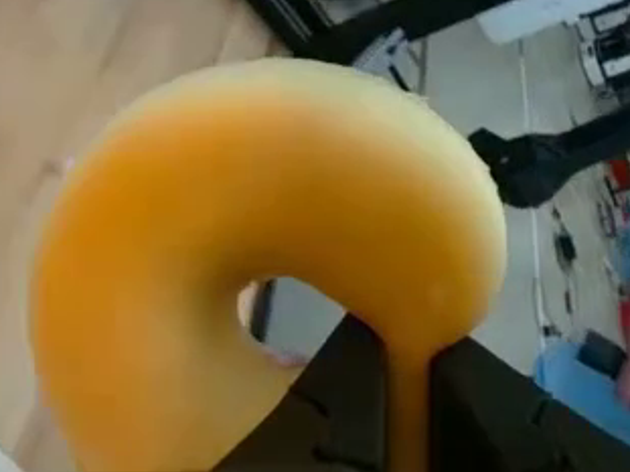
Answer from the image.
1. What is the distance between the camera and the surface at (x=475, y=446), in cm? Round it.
7 cm.
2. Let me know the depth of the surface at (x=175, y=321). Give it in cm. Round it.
10 cm.
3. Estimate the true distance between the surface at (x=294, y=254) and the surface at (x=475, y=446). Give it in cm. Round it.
4 cm.
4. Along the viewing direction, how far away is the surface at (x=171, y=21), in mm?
494 mm.
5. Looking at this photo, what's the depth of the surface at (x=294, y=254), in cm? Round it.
9 cm.
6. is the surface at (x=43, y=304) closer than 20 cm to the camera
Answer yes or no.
Yes.
